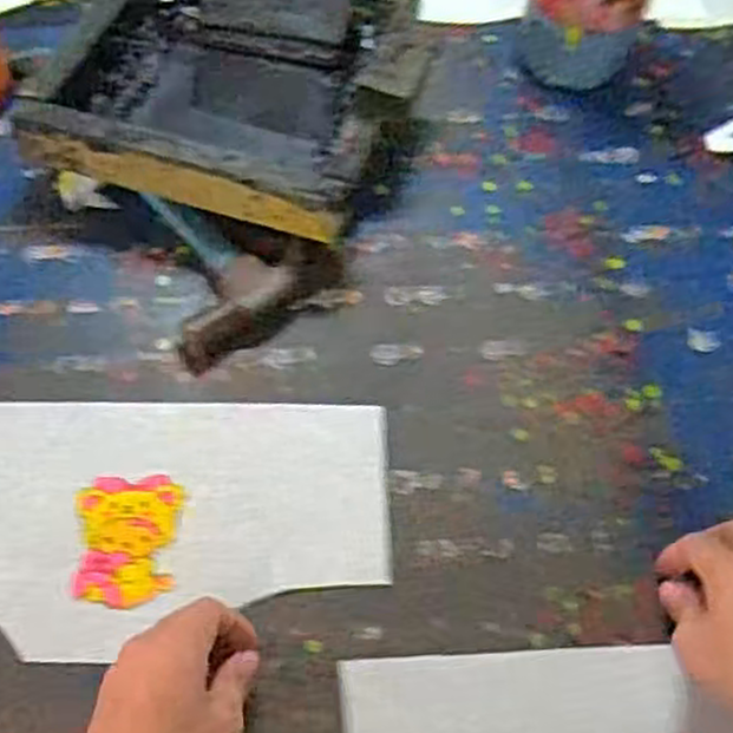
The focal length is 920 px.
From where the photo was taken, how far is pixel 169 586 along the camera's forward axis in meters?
0.551

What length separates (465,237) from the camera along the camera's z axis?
2.362 feet

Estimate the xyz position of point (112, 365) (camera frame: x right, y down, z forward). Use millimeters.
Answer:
(-177, -1, 636)

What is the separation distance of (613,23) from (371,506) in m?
0.432

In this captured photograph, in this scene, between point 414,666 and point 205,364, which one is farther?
point 205,364

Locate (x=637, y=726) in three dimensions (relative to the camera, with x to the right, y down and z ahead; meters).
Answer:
(0.157, 0.208, 0.528)

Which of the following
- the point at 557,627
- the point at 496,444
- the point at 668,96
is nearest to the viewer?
the point at 557,627

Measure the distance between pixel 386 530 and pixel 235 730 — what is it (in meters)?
0.177

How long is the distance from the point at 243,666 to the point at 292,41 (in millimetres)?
525

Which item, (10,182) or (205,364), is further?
(10,182)

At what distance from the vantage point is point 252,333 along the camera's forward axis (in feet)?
2.117

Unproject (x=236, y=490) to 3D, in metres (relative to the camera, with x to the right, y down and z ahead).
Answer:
(-0.084, 0.080, 0.587)

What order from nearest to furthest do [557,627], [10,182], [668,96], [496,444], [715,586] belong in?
1. [715,586]
2. [557,627]
3. [496,444]
4. [10,182]
5. [668,96]

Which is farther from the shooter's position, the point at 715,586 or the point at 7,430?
the point at 7,430

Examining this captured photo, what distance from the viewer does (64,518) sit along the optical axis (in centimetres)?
57.1

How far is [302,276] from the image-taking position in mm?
682

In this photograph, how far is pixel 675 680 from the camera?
0.537m

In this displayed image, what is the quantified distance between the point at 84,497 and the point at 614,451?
0.353 m

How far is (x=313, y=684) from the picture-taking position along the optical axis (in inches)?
21.01

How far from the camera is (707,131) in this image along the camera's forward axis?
79.7 centimetres

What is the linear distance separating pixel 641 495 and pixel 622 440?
0.040 meters

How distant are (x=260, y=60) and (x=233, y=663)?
20.01 inches

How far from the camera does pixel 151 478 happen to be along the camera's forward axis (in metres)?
0.591
